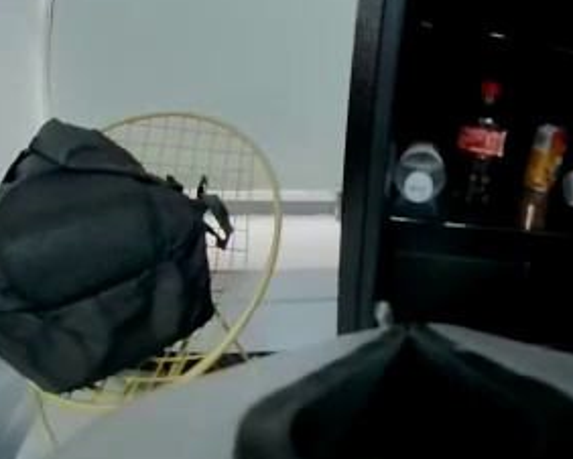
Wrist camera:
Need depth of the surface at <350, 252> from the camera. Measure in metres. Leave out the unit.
0.260
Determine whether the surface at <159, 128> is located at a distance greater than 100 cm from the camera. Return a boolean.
False
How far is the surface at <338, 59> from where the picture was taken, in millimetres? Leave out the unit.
698
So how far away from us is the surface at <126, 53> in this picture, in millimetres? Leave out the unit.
750
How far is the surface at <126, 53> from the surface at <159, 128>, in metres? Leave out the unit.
0.248
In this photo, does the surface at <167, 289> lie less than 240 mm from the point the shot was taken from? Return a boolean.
False
